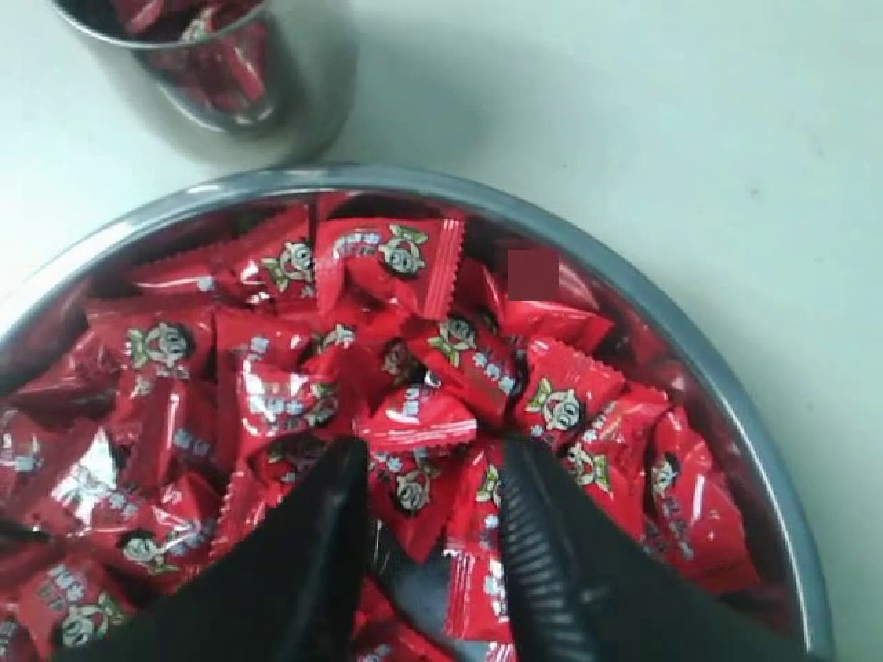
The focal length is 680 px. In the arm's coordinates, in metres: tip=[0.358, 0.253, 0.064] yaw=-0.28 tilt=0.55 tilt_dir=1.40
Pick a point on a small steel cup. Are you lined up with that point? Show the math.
Small steel cup: pixel (268, 79)
Where the gripper would land: (448, 463)
Offset right in the image ≈ -0.046 m
Offset up in the image ≈ 0.098 m
Image right, in the arm's axes = (cos(yaw), sin(yaw)) = (cos(-0.28), sin(-0.28)) = (0.961, -0.276)
Image up, in the arm's axes = (-sin(yaw), cos(yaw)) = (0.276, 0.961)
Move = offset right × image right + offset up × image up = -0.046 × (0.961, -0.276) + 0.098 × (0.276, 0.961) = (-0.017, 0.107) m
New position = tip + move = (0.358, 0.253) + (-0.017, 0.107) = (0.341, 0.360) m
Length of the move = √((-0.017)² + 0.107²) = 0.108 m
Lined up (within 0.02 m)? 0.108 ≥ 0.02, so no
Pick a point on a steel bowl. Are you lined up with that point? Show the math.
Steel bowl: pixel (660, 348)
Where the gripper would land: (448, 463)
Offset right in the image ≈ 0.055 m
Offset up in the image ≈ 0.032 m
Image right, in the arm's axes = (cos(yaw), sin(yaw)) = (cos(-0.28), sin(-0.28)) = (0.961, -0.276)
Image up, in the arm's axes = (-sin(yaw), cos(yaw)) = (0.276, 0.961)
Move = offset right × image right + offset up × image up = 0.055 × (0.961, -0.276) + 0.032 × (0.276, 0.961) = (0.062, 0.016) m
New position = tip + move = (0.358, 0.253) + (0.062, 0.016) = (0.420, 0.269) m
Length of the move = √(0.062² + 0.016²) = 0.064 m
Lined up (within 0.02 m)? 0.064 ≥ 0.02, so no
